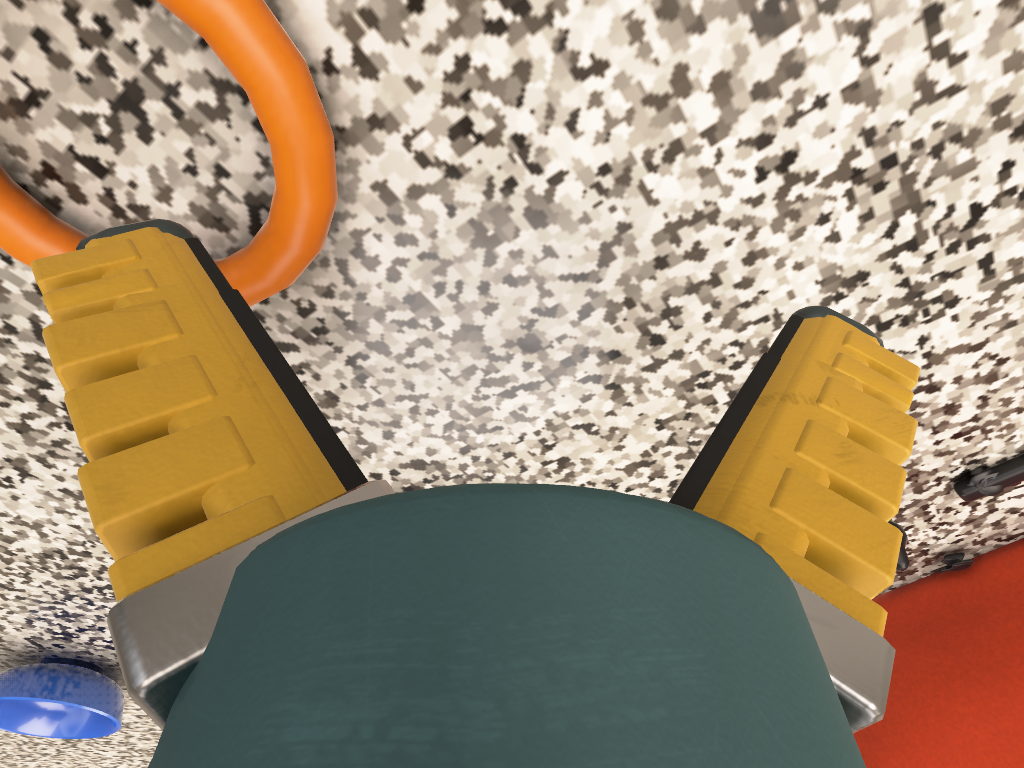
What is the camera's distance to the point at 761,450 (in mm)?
80

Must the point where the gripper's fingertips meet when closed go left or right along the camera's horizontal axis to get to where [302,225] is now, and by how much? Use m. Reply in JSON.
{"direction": "left", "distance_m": 0.054}

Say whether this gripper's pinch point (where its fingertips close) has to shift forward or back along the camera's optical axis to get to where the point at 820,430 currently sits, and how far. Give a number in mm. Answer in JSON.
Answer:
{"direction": "back", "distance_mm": 34}

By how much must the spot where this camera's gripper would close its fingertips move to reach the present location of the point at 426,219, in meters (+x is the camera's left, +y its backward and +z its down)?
(0.023, -0.047, -0.036)

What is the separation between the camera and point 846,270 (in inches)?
7.08

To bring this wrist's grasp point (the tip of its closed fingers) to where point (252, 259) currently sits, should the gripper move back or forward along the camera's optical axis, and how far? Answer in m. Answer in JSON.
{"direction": "forward", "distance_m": 0.039}

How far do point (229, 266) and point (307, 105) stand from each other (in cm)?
5.5

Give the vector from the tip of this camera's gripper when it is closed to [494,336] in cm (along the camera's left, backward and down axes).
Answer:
(0.4, -7.8, -0.5)

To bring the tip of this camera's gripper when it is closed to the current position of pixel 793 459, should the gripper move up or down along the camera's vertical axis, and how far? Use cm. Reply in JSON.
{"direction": "down", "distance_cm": 2.3}

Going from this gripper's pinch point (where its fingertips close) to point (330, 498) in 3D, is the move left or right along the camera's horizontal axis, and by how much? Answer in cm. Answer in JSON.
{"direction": "left", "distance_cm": 1.9}

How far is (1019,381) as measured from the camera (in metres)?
0.217

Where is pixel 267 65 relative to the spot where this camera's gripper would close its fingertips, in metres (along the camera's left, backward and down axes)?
(0.052, -0.004, -0.058)

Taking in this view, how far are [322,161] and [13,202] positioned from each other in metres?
0.085

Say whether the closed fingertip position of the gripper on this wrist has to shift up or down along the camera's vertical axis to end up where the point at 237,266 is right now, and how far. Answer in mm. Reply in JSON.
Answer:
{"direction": "up", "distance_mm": 21}

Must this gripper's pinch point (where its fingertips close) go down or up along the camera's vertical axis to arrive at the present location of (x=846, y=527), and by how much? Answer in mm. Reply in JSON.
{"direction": "down", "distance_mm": 30}

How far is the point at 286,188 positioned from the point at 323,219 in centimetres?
1.2

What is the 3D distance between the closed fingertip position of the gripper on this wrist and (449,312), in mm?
74

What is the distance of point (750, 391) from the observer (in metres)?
0.093

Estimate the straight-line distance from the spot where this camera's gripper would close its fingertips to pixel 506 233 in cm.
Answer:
6.0

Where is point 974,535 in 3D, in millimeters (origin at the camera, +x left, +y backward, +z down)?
(-245, -297, 80)
